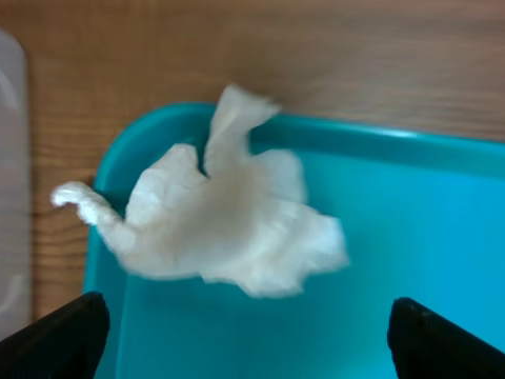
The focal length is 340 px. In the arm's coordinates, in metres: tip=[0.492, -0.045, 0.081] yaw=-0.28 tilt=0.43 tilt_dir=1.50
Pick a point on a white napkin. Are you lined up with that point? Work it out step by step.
White napkin: at (223, 226)
Spot straight below the gripper: (259, 261)
Offset right in the image ≈ -0.014 m
Offset up in the image ≈ 0.017 m
Image right, in the arm's axes = (cos(yaw), sin(yaw)) = (cos(-0.28), sin(-0.28)) = (0.961, -0.276)
Image up, in the arm's axes = (-sin(yaw), cos(yaw)) = (0.276, 0.961)
Move = offset right · image right + offset up · image up = -0.014 · (0.961, -0.276) + 0.017 · (0.276, 0.961) = (-0.009, 0.020) m
Goal = tip + move = (0.492, -0.045) + (-0.009, 0.020) = (0.483, -0.025) m
Length of the move = √((-0.009)² + 0.020²) = 0.022 m
Lined up (within 0.02 m)? 0.022 ≥ 0.02, so no
